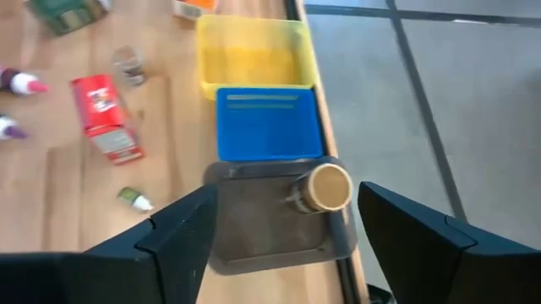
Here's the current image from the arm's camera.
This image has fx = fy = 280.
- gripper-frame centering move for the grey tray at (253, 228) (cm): left by 3.4, down by 20.3
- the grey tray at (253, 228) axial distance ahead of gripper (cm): 25.4
